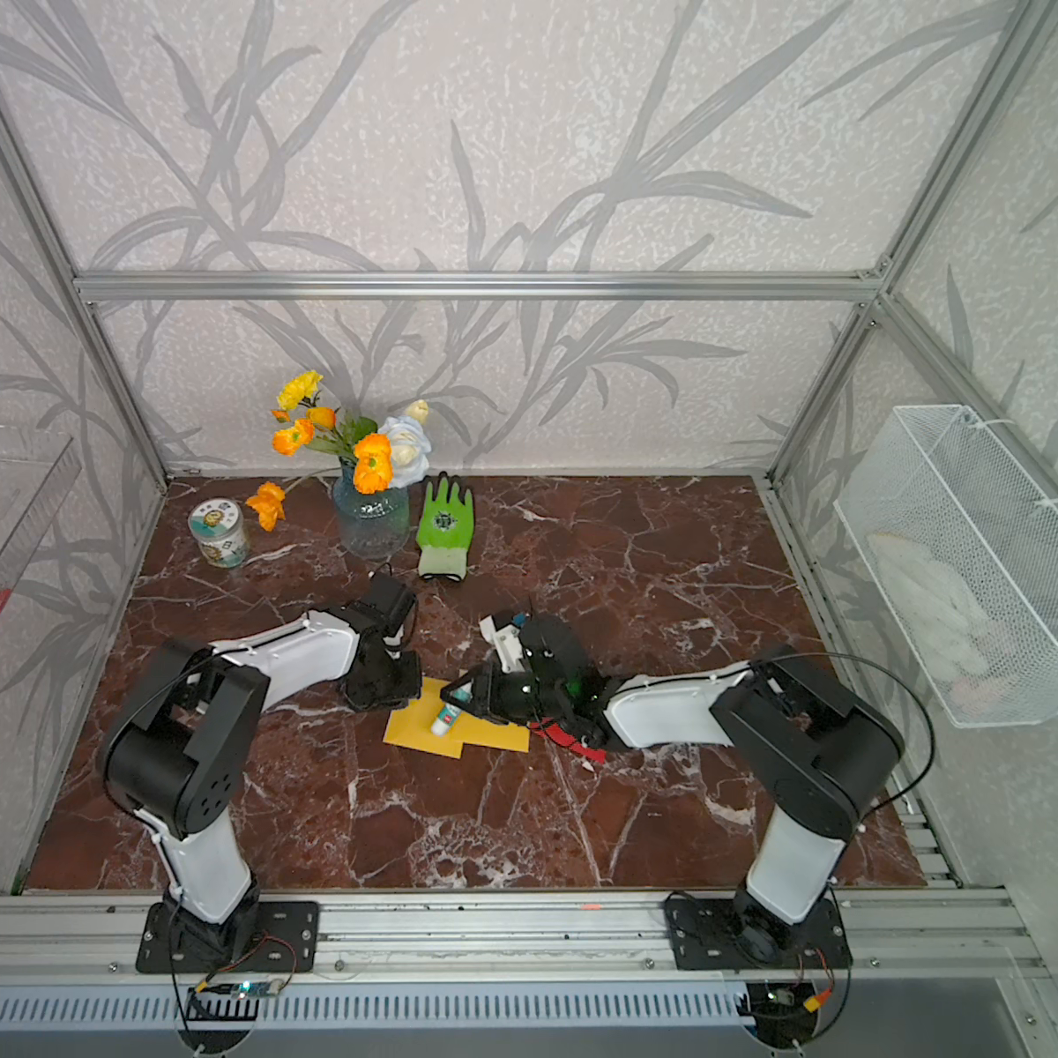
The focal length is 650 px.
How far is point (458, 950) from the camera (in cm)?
74.5
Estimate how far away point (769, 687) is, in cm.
55.2
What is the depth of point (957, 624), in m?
0.771
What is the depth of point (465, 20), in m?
0.738
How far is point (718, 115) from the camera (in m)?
0.814
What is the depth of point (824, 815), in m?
0.480
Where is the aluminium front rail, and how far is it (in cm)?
(915, 937), 76.5 cm
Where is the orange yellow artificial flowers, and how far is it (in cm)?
(393, 453), 79.8 cm
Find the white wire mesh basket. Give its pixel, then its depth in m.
(1001, 628), 0.768 m
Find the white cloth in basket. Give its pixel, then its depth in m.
(947, 626), 0.770 m
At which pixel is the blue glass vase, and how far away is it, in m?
(374, 527), 1.112 m
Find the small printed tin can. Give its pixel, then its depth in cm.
(220, 532), 105.0 cm
